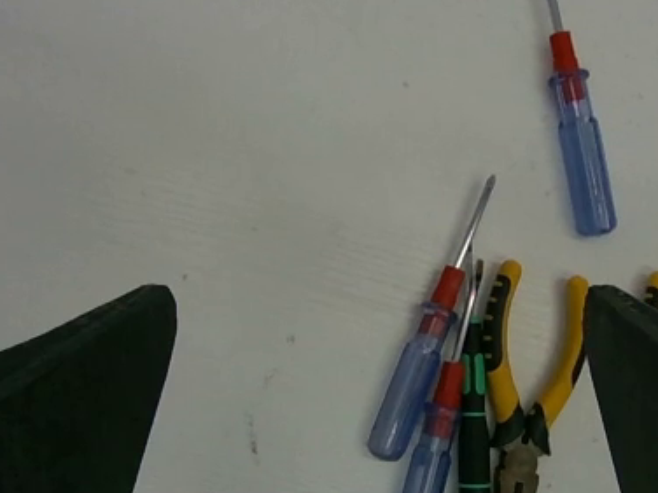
Would choosing the red-collared blue screwdriver seen at (x=420, y=359) be an error if the request was for whichever of the red-collared blue screwdriver seen at (x=420, y=359) and the blue-handled screwdriver seen at (x=580, y=131) is further left in the image?
=> no
Setting something down next to the blue-handled screwdriver seen at (x=580, y=131) but not between the blue-handled screwdriver seen at (x=580, y=131) and the red-collared blue screwdriver seen at (x=420, y=359), which side of the blue-handled screwdriver seen at (x=580, y=131) should it go, left or right?
=> right
